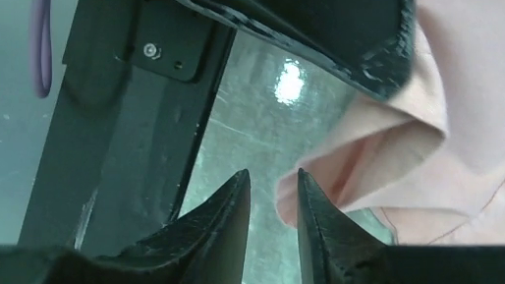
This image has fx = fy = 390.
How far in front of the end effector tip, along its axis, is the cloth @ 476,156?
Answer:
0.058 meters
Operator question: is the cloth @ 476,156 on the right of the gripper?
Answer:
yes
